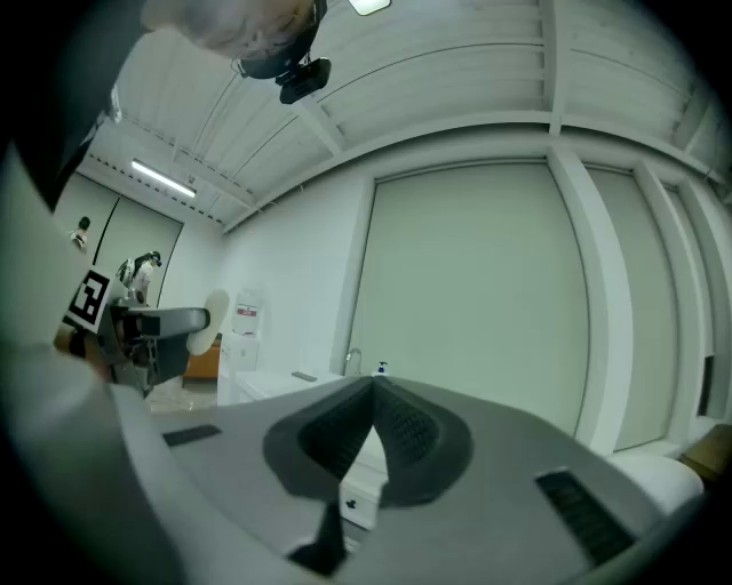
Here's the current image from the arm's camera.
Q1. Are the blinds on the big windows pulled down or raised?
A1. The blinds are pulled down.

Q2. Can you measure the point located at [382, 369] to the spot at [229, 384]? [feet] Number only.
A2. 4.8

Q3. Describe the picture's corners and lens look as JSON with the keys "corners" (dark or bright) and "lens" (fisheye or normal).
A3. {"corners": "dark", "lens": "fisheye"}

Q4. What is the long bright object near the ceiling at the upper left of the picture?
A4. It is a tube-style ceiling light.

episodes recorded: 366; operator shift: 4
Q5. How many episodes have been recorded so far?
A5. 366 episodes

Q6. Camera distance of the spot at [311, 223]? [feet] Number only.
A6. 5.5

